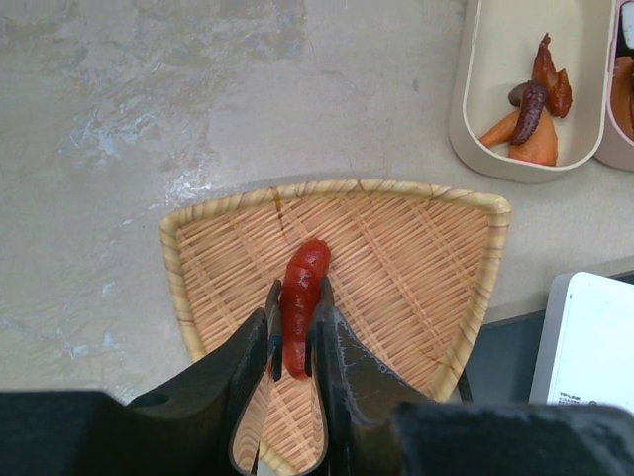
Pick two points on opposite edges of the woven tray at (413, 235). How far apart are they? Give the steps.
Actual size ≈ 21.3 cm
Edge pixels: (164, 248), (487, 301)
Size in pixels = sqrt((487 - 164)^2 + (301 - 248)^2) = 327 px
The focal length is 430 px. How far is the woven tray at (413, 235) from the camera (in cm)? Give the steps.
Distance = focal length * actual size / size in pixels = 430 * 21.3 / 327 = 28.0 cm
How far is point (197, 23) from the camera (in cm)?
35.0
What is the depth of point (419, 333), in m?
0.296
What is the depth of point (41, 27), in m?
0.347
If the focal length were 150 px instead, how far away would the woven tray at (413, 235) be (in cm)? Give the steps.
Distance = focal length * actual size / size in pixels = 150 * 21.3 / 327 = 9.8 cm
